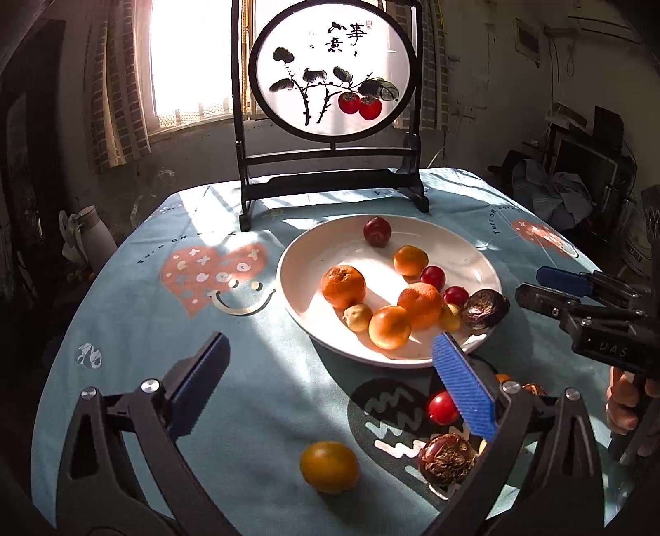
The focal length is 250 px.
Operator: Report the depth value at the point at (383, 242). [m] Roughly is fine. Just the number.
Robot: 0.35
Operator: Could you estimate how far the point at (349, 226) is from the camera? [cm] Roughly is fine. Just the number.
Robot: 37
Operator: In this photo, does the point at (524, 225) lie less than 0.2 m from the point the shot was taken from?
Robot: no
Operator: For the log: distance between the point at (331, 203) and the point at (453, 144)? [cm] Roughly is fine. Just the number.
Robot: 97
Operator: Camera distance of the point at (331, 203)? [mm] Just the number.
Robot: 493
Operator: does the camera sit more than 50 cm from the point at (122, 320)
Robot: no
